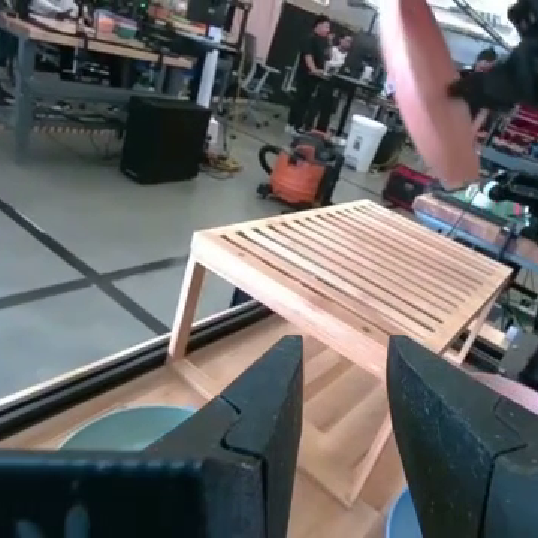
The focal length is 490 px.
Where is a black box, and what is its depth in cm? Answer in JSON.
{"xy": [165, 136], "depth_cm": 338.9}
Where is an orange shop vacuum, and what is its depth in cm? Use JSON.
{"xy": [305, 172], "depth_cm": 362.5}
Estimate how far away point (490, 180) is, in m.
1.68
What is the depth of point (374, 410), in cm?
58.8
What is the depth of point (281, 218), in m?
0.59
